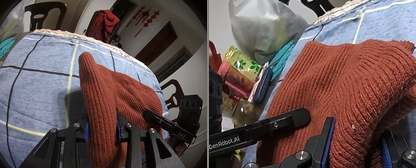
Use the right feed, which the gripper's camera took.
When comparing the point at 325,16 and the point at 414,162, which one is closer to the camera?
the point at 414,162

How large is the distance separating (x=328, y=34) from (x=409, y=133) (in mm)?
343

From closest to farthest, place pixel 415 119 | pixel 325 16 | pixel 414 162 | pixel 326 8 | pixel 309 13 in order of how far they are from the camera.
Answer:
pixel 414 162 → pixel 415 119 → pixel 325 16 → pixel 326 8 → pixel 309 13

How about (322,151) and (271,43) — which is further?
(271,43)

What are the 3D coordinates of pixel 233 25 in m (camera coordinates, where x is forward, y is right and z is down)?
(0.742, -0.395, -0.271)

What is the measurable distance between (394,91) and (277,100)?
14.1 centimetres

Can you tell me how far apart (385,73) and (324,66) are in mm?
95

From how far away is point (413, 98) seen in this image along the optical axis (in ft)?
0.324

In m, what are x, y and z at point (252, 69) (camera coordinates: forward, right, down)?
(0.804, -0.293, -0.065)

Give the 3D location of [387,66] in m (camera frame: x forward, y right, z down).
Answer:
(0.095, 0.045, -0.011)

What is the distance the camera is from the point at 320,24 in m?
0.513

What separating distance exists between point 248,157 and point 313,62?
0.367 meters

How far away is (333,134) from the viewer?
0.098 m

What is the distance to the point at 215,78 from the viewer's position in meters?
0.218

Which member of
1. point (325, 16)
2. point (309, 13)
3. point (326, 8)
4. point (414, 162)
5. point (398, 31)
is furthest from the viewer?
point (309, 13)

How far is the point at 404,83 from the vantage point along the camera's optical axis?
0.276 feet

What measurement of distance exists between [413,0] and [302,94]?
0.270 m

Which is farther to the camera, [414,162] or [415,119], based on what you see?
[415,119]

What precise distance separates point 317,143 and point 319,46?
0.146 m

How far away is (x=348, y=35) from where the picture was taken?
37.7 cm

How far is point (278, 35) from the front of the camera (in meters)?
0.750

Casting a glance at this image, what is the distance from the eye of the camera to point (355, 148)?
0.082 m

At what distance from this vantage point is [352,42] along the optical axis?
1.142 ft
